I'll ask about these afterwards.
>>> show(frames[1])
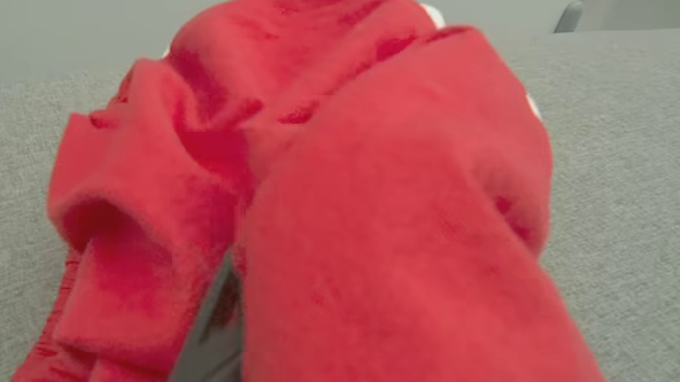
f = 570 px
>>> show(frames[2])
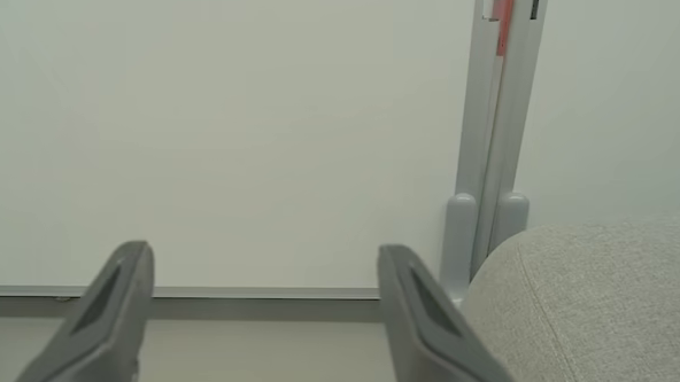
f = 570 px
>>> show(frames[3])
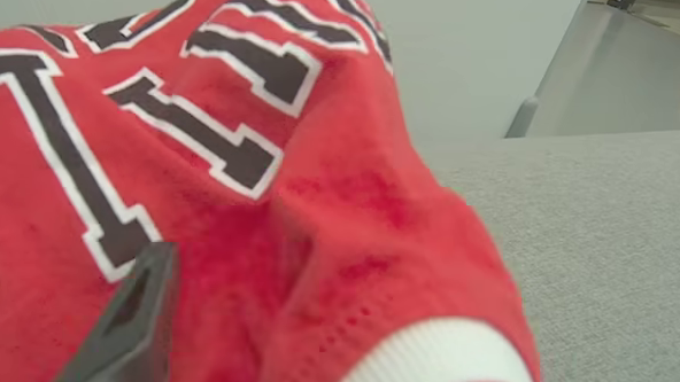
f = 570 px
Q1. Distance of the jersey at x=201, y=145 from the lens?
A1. 11.5 centimetres.

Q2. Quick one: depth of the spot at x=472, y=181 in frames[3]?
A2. The spot at x=472, y=181 in frames[3] sits about 41.0 centimetres away.

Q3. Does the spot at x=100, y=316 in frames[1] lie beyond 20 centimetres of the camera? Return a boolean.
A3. False

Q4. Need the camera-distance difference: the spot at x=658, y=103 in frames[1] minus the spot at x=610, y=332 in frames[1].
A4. by 16.6 centimetres

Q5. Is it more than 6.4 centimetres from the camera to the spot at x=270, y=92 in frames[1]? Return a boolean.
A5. True

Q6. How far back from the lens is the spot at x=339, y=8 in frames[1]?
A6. Around 14.4 centimetres.

